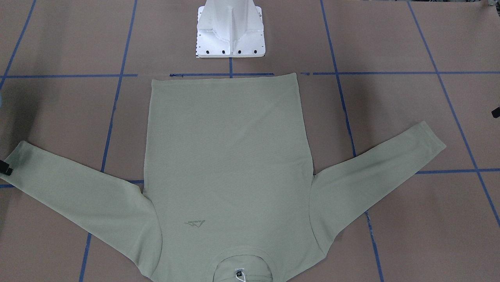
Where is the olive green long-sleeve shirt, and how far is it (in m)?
(227, 191), 0.810 m
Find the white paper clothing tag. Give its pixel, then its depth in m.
(240, 275), 0.717 m
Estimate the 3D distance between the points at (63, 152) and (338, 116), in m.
0.91
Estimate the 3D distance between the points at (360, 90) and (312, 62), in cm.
20.8
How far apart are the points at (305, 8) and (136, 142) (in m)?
0.88
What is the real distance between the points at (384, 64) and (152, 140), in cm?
91.6
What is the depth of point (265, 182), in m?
0.82
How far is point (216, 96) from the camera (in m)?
0.96
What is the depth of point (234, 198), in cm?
79.9
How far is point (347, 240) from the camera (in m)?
0.77
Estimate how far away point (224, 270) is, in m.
0.72
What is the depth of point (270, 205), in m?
0.79
